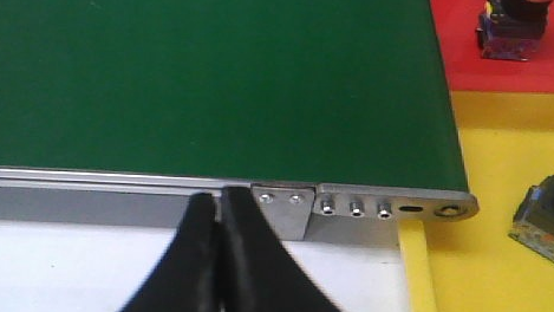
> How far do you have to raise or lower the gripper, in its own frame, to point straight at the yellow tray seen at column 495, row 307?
down by 16 cm
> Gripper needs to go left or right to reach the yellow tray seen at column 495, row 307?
right
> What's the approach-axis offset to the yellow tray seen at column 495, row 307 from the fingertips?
16 cm
